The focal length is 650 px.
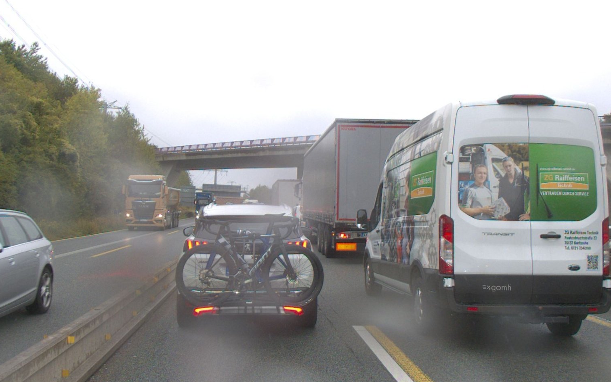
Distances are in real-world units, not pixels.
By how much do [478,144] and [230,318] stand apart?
10.7 ft

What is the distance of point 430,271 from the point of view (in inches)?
288

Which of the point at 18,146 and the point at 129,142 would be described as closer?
the point at 18,146

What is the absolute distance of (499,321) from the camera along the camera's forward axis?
23.2ft

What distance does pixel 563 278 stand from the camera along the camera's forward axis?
23.4 feet

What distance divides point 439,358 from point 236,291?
231 cm

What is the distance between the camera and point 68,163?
135ft

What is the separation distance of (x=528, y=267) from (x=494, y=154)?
1225 millimetres

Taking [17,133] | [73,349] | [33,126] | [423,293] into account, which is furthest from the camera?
[33,126]

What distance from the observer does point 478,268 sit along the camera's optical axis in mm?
7142

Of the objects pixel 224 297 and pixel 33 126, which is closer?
pixel 224 297

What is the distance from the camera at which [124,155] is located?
67.2 meters

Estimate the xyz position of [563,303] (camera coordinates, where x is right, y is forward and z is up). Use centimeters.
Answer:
(276, 706, -115)

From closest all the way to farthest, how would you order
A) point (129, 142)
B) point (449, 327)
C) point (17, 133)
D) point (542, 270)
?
point (542, 270)
point (449, 327)
point (17, 133)
point (129, 142)

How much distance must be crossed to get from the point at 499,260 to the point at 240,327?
2.89m

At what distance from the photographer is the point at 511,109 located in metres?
7.33

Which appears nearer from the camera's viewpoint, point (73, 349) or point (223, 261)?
point (73, 349)

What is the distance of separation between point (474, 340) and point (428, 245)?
133 centimetres

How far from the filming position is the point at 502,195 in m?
7.22

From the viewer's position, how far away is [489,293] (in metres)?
7.09

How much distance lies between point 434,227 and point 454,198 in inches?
27.5

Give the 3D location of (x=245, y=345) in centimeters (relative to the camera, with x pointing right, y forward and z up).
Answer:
(-65, 697, -158)

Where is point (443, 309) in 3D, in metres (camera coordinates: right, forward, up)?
(1.54, 7.29, -1.26)
